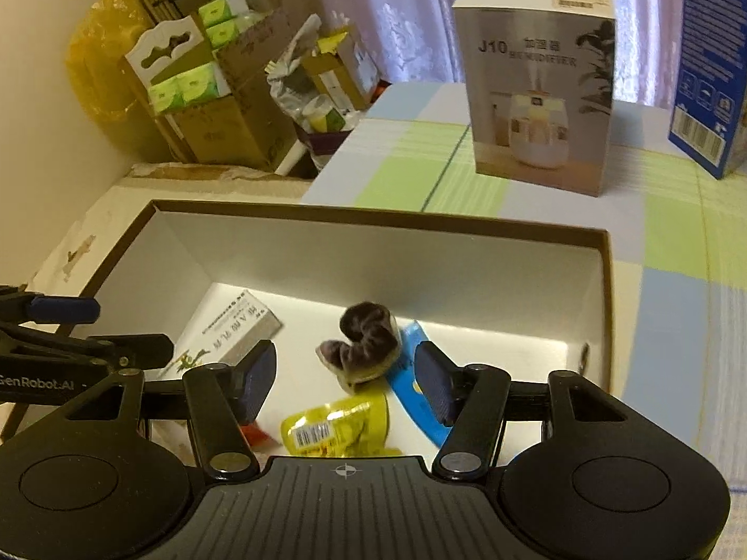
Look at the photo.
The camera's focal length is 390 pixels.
breadth of the scrunchie (millimetres) ... 56
the yellow packet range from camera (millimetres) ... 249
